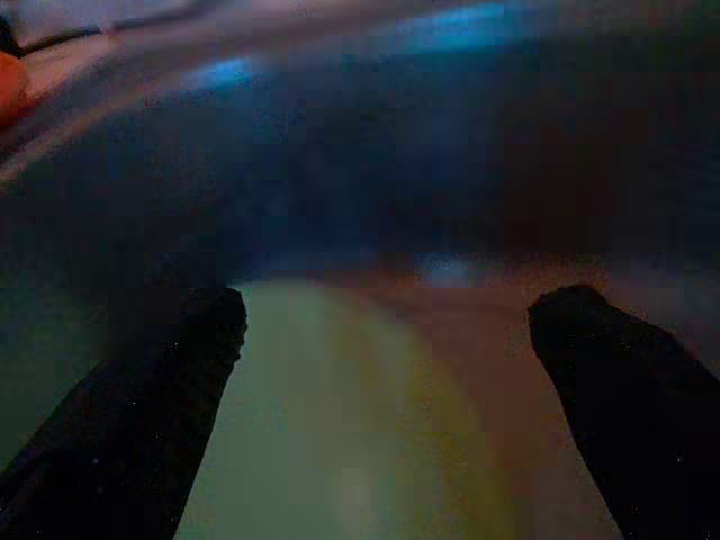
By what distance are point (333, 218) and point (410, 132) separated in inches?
3.07

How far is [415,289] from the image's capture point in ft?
1.007

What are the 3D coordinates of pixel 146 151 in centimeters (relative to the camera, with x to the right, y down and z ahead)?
(-11.8, -6.7, 25.2)

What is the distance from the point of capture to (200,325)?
8.3cm

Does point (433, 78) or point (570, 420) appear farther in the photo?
point (433, 78)

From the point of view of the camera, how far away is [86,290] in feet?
0.789

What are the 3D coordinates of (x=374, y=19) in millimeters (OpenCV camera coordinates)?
(10, -138, 244)

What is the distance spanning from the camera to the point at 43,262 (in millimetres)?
221

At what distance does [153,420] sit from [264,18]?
29.7 centimetres

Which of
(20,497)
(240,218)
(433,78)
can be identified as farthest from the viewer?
(240,218)

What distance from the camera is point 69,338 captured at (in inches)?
9.22

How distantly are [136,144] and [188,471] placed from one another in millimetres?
225

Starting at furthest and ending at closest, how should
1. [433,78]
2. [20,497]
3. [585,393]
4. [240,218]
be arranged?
[240,218], [433,78], [585,393], [20,497]

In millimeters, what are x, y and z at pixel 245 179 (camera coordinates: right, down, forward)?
(-68, -56, 276)

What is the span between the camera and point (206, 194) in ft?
0.900

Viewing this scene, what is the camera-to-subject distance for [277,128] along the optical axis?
10.21 inches

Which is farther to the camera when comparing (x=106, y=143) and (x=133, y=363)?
(x=106, y=143)

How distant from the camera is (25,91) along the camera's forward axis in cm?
27.0

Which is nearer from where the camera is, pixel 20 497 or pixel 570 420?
pixel 20 497

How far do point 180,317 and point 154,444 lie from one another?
0.024 m

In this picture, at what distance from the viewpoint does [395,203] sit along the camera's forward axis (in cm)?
27.8

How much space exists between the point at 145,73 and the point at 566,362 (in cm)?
28.5
